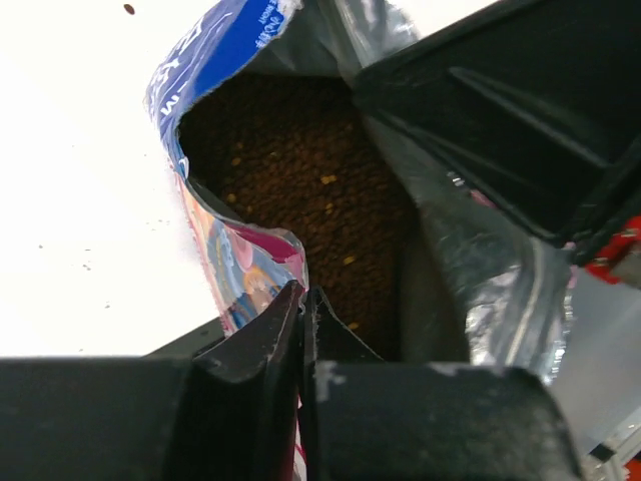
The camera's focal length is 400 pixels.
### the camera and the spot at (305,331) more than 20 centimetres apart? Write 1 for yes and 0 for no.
0

